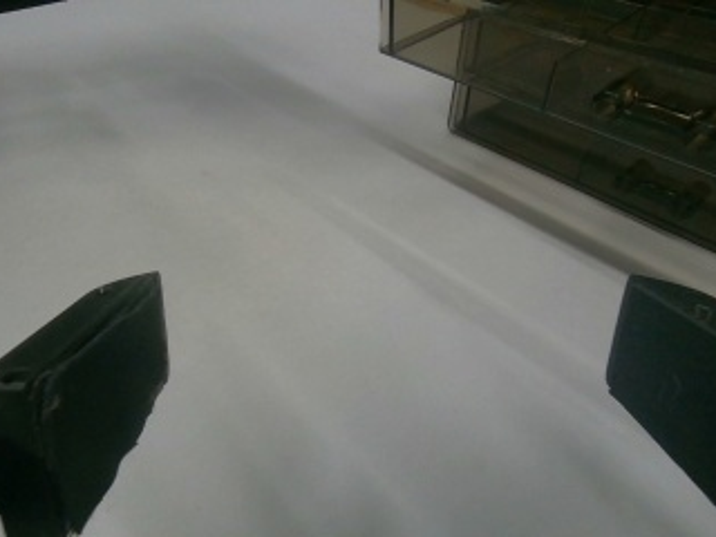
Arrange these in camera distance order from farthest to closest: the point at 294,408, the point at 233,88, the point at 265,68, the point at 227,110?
1. the point at 265,68
2. the point at 233,88
3. the point at 227,110
4. the point at 294,408

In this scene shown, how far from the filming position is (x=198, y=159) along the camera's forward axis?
27.3 cm

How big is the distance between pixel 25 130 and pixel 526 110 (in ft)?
0.984

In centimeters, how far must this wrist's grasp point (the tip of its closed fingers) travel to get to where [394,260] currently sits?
10.5

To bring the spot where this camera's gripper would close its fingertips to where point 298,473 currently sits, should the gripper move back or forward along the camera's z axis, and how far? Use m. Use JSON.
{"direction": "forward", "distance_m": 0.037}

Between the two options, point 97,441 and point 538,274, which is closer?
point 97,441

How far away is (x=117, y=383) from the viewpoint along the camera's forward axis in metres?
0.067

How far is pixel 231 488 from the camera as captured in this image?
0.145 metres

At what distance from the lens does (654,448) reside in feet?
0.513

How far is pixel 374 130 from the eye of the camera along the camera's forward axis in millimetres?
297

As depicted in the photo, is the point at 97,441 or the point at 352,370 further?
the point at 352,370

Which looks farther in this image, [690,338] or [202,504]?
[202,504]

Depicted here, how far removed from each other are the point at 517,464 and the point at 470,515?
0.075ft

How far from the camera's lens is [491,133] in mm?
274

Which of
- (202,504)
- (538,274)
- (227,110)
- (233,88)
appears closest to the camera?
(202,504)

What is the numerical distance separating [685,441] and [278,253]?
6.73 inches

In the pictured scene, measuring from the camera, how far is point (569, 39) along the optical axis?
157 mm

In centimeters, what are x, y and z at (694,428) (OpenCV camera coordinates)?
(4.9, 2.3, 7.2)

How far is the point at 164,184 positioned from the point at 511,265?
0.593 ft

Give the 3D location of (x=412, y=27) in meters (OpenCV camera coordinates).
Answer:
(0.022, -0.097, 0.195)

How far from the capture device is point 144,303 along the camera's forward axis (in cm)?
7.3

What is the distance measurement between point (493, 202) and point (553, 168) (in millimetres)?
40

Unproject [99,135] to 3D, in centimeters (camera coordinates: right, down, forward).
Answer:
(-16.0, -8.2, 29.3)

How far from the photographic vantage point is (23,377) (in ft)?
0.178

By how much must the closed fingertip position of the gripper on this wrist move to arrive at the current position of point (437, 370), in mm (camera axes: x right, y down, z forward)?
(24, 30, 64)

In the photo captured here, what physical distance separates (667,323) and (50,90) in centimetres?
39.6

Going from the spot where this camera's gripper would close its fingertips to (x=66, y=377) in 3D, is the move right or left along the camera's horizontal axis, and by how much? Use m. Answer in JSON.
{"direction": "left", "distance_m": 0.039}
